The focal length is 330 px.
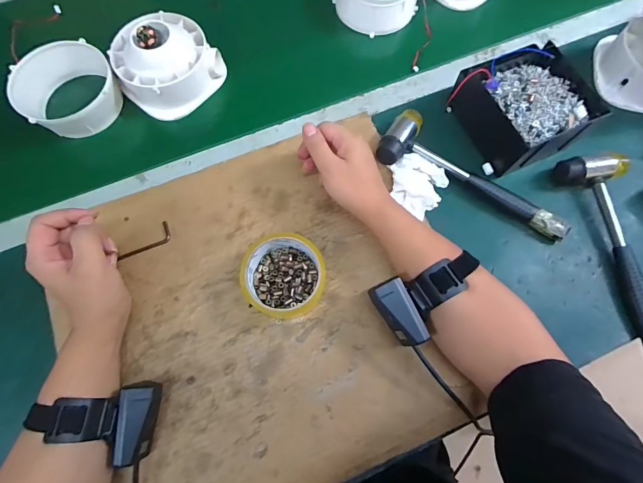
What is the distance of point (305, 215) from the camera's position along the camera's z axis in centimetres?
41.9

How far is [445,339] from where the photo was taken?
13.16 inches

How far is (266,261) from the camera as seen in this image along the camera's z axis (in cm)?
39.5

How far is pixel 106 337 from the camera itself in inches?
13.04

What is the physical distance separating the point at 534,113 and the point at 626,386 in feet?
3.267

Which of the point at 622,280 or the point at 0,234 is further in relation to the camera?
the point at 0,234

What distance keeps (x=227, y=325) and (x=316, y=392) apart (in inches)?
4.91

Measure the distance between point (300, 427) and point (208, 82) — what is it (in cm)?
46.7

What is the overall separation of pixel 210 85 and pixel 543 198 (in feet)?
1.587

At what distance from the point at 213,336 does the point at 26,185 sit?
2.883ft

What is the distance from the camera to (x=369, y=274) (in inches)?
15.60

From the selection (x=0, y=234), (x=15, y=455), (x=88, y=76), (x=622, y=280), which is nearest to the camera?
(x=15, y=455)

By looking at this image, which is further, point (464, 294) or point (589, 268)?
point (589, 268)

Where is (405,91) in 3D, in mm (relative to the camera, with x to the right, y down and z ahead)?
(123, -219, 485)

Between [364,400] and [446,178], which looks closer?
[364,400]

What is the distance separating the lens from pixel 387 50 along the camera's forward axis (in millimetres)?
556

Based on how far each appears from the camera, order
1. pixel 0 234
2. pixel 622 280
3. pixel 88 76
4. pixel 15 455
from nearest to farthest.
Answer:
1. pixel 15 455
2. pixel 622 280
3. pixel 0 234
4. pixel 88 76

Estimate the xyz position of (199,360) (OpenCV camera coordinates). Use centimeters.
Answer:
(-13.5, 13.2, 36.8)

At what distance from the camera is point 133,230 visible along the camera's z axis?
404mm

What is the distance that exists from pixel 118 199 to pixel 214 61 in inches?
9.17

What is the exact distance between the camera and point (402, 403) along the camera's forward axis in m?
0.347

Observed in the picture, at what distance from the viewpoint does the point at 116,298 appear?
0.336 meters

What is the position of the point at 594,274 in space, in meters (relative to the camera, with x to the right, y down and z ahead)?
(0.335, 0.040, 0.406)
